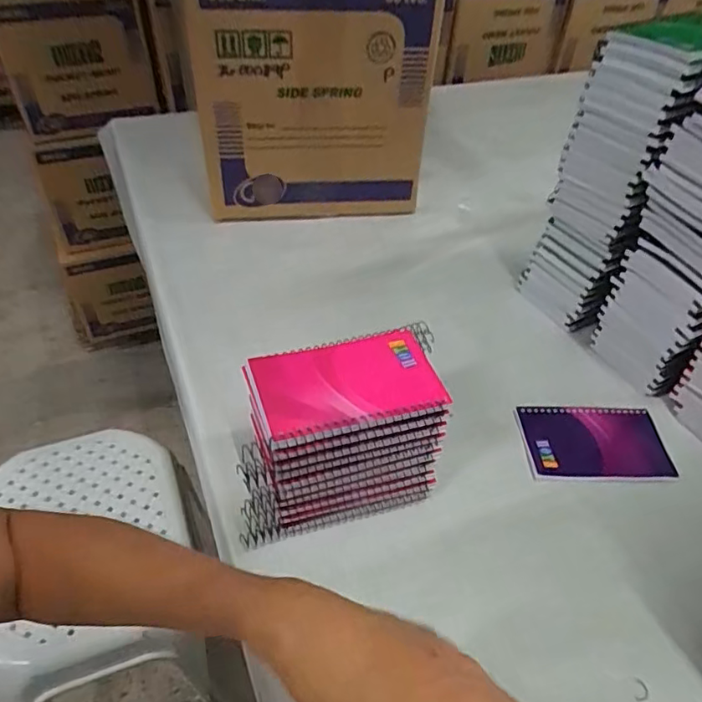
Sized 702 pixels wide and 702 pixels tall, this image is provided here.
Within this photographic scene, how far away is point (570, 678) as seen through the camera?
14.85 inches

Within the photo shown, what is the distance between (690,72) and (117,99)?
1320mm

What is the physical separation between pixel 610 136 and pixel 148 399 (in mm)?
1405

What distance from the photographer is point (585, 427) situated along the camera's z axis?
543 millimetres

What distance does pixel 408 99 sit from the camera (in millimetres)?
755

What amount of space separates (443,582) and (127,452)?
0.551m

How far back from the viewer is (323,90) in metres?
0.712

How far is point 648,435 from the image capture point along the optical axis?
54.9cm

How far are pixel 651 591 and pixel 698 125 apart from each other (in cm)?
36.9

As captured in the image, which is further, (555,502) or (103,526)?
(555,502)

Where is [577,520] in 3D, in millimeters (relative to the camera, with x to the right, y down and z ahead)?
(187, 141, 463)

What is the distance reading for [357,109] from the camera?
2.408ft

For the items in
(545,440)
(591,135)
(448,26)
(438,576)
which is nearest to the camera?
(438,576)

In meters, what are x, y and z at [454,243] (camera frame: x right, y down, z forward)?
(0.145, -0.148, 0.806)

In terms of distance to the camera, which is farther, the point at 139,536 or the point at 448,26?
the point at 448,26

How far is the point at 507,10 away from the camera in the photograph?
1699 millimetres

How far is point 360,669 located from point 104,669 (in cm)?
53.4

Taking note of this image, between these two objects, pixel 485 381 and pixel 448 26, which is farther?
pixel 448 26

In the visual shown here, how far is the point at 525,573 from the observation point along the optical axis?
0.428 metres

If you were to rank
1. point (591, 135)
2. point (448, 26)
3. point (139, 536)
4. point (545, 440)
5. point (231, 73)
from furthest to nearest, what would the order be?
point (448, 26) → point (231, 73) → point (591, 135) → point (545, 440) → point (139, 536)

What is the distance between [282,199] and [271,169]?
0.041 meters

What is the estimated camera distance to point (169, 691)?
108.2 cm

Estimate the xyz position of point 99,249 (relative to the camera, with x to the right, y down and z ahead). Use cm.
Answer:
(-70.0, -27.8, 159.5)
